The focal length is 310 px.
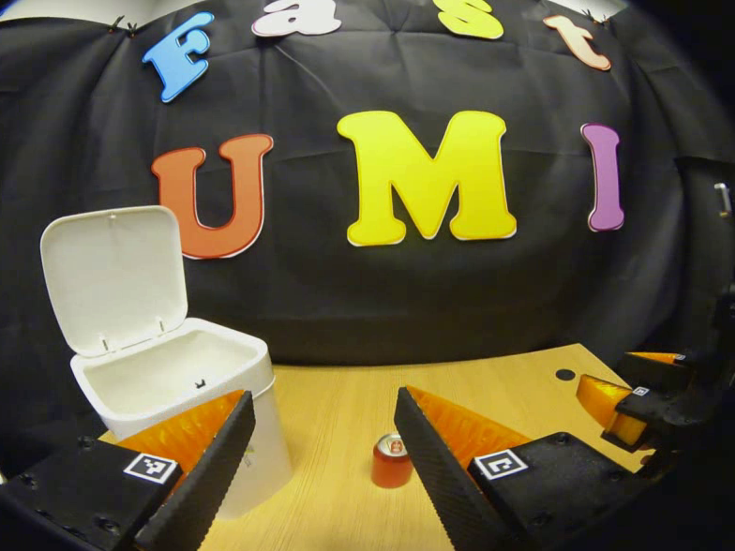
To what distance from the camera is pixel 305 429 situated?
0.46 m

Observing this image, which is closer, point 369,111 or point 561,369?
point 369,111

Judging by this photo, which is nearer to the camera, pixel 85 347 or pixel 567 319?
pixel 85 347

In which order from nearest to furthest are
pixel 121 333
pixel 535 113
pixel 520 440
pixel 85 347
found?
pixel 520 440
pixel 85 347
pixel 121 333
pixel 535 113

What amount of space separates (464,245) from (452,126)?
10.32 inches

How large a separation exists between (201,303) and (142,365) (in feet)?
1.07

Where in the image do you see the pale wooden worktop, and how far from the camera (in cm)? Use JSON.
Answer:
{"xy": [333, 393], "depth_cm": 57.6}

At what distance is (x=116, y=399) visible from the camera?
0.24m

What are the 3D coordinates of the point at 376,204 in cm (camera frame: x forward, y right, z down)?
(53.7, 1.8, -14.7)

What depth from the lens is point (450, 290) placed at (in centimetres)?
56.9

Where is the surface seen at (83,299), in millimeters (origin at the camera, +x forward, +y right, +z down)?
(219, -311, 33)

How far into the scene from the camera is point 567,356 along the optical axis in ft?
1.98

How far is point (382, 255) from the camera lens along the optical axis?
55.9 cm

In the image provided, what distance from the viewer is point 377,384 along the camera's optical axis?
0.60 m

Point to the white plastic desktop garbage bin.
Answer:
(172,393)

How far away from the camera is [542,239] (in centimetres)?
53.2

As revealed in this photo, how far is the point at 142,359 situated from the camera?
291 millimetres

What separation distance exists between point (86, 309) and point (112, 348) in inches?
2.68

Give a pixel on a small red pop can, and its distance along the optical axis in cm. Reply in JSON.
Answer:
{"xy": [391, 461], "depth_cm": 29.8}

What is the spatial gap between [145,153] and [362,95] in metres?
0.54
